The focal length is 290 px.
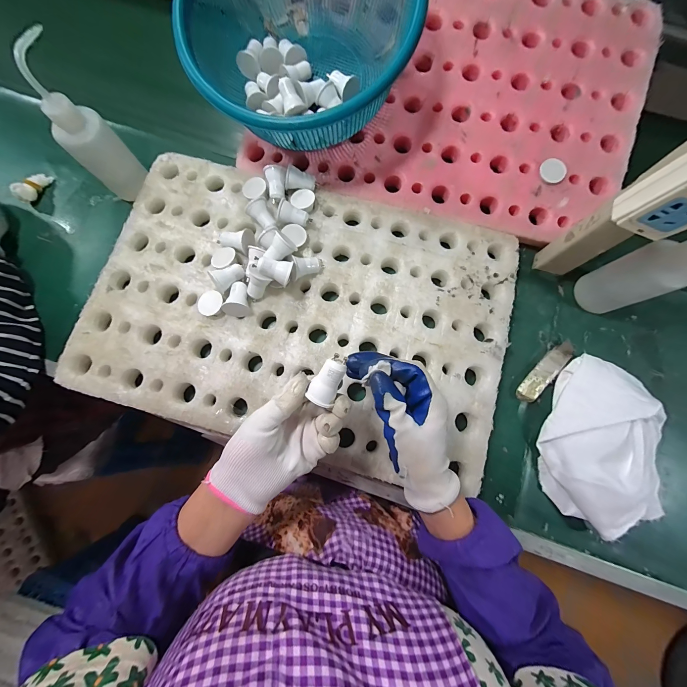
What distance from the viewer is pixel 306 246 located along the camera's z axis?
409mm

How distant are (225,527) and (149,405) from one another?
0.630 feet

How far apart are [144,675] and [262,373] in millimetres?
266

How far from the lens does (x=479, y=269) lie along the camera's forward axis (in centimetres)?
40.3

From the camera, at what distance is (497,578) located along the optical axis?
272 mm

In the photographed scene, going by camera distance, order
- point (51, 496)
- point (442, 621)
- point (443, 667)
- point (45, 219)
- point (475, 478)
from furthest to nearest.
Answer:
point (51, 496) > point (45, 219) > point (475, 478) > point (442, 621) > point (443, 667)

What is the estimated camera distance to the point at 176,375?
0.37m

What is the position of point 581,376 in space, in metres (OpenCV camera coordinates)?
(0.317, 0.044, 0.383)

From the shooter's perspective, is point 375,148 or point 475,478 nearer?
point 475,478

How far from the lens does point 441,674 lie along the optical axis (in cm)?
19.7

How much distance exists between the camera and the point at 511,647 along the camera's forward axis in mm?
255

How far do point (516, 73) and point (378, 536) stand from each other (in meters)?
0.65

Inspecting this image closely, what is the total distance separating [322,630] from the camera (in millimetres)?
214

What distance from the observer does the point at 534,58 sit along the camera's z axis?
1.349 feet

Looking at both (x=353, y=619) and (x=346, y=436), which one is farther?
(x=346, y=436)

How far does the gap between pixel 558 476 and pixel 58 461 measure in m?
0.82

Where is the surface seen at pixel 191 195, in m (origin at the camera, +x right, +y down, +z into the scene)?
(-0.223, -0.217, 0.423)

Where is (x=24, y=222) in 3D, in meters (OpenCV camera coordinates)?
(-0.502, -0.190, 0.453)

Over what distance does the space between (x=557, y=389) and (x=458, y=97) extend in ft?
1.45

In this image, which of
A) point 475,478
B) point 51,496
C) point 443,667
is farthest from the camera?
point 51,496

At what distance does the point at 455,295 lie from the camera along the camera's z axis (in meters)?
0.39

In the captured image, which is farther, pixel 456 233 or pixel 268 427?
pixel 456 233

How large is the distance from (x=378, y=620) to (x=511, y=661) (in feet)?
0.45
